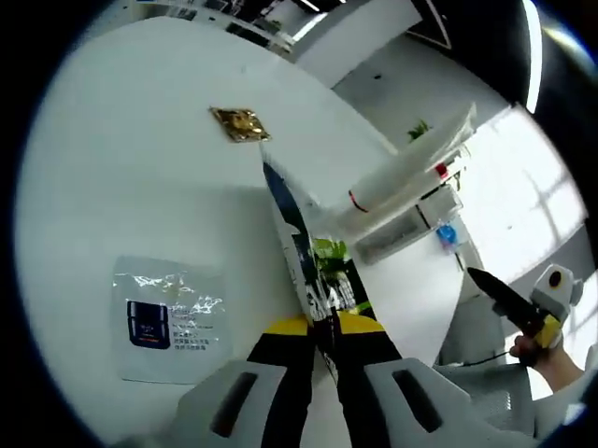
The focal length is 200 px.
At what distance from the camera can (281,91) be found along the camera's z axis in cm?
33.8

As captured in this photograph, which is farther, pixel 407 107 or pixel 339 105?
pixel 407 107

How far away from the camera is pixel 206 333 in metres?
0.08

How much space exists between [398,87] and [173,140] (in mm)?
3134

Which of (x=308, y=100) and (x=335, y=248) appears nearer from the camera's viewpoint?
(x=335, y=248)

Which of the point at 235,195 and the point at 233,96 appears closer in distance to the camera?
the point at 235,195

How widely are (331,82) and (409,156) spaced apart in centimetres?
291.0

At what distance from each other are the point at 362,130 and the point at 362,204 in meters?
0.65

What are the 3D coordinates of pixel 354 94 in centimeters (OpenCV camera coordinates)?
(58.9, -216.9, 259.3)

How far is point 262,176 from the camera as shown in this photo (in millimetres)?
168

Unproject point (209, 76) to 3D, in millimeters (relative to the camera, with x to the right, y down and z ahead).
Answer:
(-161, -229, 193)

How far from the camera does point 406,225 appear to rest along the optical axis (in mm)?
171

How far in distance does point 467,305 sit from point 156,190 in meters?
1.76

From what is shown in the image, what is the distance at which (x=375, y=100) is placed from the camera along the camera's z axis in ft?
7.91

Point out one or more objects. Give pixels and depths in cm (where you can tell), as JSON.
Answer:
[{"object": "tubes", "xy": [397, 178], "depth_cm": 16.3}, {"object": "clear sachet", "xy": [170, 319]}, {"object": "green sachet", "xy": [318, 280]}, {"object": "gold packet", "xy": [239, 124], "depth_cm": 18.0}]

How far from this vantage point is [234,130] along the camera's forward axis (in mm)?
171

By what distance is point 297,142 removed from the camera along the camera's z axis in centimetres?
25.2

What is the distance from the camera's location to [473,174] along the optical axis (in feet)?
5.50
